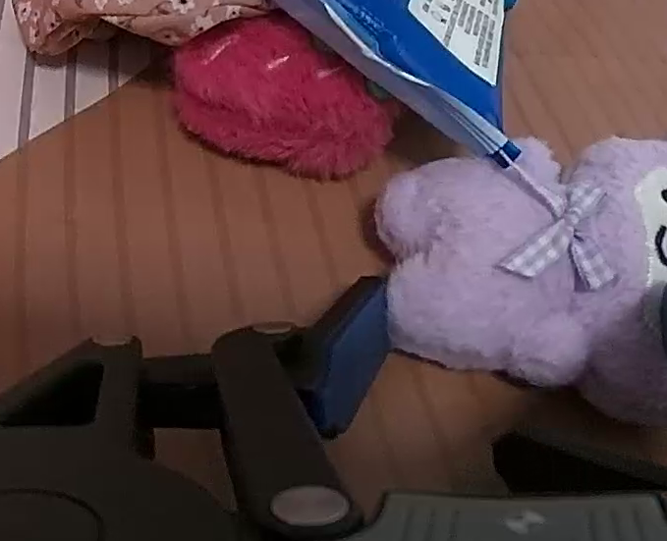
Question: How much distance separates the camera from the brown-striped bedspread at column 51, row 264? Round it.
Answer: About 16 cm from the camera.

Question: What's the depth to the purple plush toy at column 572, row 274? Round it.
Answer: I'd estimate 15 cm.

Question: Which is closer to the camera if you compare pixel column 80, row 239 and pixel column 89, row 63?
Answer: Pixel column 80, row 239, by the look of it.

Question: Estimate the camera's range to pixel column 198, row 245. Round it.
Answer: The depth is 17 cm.

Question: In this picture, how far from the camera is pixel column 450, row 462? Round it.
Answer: It's about 16 cm away.

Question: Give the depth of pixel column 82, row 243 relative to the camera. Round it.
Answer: Depth: 17 cm.

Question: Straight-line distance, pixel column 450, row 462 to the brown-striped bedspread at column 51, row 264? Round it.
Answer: Approximately 10 cm.

